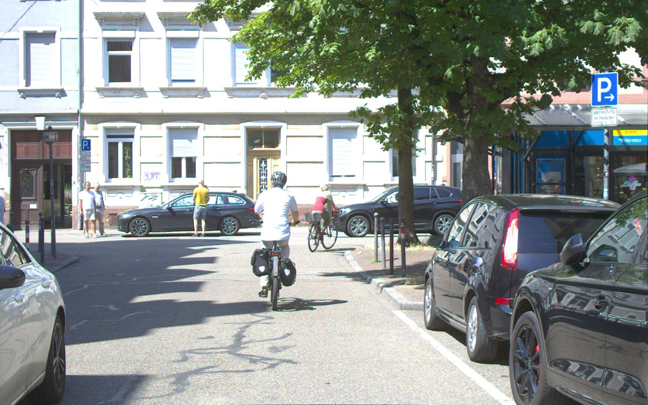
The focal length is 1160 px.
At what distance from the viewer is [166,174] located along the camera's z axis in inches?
1708

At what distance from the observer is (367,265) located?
24.1 m

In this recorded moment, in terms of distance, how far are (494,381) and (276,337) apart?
132 inches

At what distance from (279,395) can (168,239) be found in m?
26.1

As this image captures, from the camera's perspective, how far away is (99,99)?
43206 mm

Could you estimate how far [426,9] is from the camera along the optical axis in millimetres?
17236

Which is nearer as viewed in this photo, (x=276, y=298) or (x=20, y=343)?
(x=20, y=343)

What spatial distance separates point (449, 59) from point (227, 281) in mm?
5624

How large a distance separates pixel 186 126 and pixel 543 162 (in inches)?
837

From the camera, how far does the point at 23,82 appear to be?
43062 millimetres

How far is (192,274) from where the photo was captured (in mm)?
21865

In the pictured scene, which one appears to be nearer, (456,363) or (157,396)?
(157,396)

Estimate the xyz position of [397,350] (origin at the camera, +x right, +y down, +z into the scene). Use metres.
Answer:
(0.76, 1.52, 11.64)

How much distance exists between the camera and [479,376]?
32.7ft

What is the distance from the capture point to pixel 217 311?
50.2 ft

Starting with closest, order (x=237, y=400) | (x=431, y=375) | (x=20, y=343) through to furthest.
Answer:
(x=20, y=343) < (x=237, y=400) < (x=431, y=375)

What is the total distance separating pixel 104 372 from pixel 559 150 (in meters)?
16.5

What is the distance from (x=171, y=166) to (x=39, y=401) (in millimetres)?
35863

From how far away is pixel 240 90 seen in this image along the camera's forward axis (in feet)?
143

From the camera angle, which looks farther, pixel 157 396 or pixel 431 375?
pixel 431 375

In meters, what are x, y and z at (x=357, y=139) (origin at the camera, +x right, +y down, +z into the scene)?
(1.35, -2.21, 43.90)

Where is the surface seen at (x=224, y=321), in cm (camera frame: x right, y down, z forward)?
(-118, 148, 1406)

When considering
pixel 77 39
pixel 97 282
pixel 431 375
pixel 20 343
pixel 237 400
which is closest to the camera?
pixel 20 343
